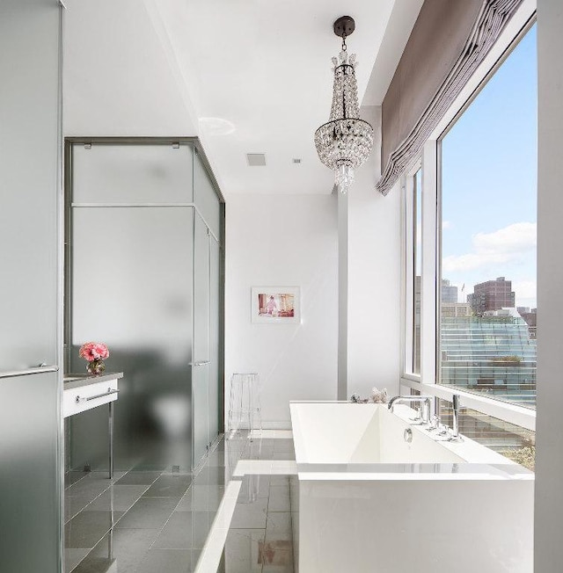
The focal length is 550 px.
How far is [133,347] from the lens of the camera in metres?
4.23

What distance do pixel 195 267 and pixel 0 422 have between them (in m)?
2.90

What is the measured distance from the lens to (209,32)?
3039 millimetres

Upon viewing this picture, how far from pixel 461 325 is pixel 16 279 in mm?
2352

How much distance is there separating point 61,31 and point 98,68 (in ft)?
3.48

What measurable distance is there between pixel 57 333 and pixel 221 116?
2.64m

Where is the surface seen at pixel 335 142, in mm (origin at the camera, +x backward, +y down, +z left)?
(-2842, -744, -280)

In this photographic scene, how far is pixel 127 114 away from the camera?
3729 mm

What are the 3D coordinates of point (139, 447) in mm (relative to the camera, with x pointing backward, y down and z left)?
(-4219, 1240, 1091)

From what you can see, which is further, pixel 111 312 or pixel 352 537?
pixel 111 312

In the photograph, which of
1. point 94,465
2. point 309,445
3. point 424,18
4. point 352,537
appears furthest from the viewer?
point 94,465

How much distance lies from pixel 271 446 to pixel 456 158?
3235mm

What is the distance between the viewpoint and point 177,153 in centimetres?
425

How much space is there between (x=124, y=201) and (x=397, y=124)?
210cm

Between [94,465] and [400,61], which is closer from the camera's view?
[400,61]

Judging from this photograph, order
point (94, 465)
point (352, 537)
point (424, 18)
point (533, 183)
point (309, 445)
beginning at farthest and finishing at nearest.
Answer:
point (94, 465) > point (309, 445) > point (424, 18) > point (533, 183) > point (352, 537)

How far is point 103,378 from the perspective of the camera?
3.59 metres

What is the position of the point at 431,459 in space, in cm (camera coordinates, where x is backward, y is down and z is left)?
(-245, 77, -67)

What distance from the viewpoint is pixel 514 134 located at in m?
2.39

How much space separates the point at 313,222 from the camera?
6.51 metres

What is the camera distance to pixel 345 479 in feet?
5.69

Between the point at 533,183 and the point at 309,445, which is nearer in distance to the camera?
the point at 533,183

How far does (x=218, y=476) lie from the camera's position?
4082mm
